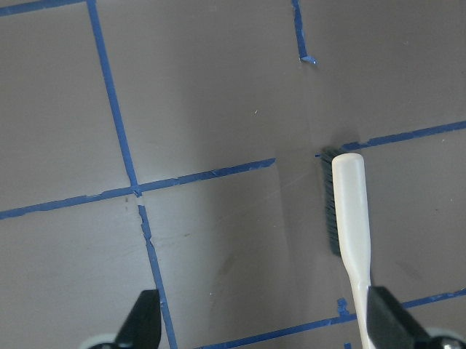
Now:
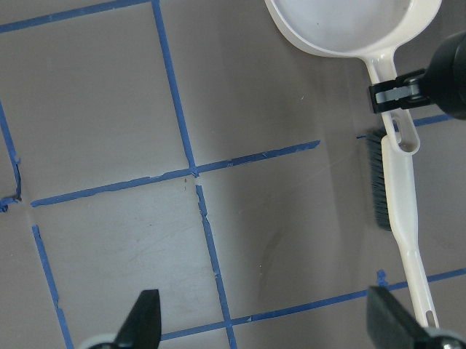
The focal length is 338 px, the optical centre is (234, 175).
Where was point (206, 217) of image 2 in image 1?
[150, 241]
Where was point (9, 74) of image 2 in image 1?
out of view
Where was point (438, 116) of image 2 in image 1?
[403, 134]
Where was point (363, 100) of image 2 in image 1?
[321, 116]
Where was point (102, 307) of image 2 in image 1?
[35, 337]
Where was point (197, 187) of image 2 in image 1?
[140, 207]
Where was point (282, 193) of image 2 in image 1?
[234, 215]
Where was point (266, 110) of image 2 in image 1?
[216, 124]
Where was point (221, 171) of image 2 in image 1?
[166, 190]
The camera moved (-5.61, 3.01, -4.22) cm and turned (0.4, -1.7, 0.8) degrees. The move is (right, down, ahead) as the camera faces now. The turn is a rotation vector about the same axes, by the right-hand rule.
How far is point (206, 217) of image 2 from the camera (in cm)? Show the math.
In image 1: (150, 241)
Lens distortion: small
With the camera's turn undone = (150, 241) rotated by (-0.4, 1.7, -0.8) degrees = (161, 244)
Disparity in x = 161 − 206 = -45 px
Pixels from centre = 161 − 234 = -73 px
Depth = (focal length × move right − pixels from centre × move ahead) / disparity = (338 × (-5.61) − (-73) × (-4.22)) / (-45) = (-1896.18 − 308.06) / (-45) = -2204.24 / (-45) = 49.0 cm
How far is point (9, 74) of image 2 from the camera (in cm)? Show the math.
In image 1: out of view, so can't triangulate
Depth by eye ≈ 45.4 cm
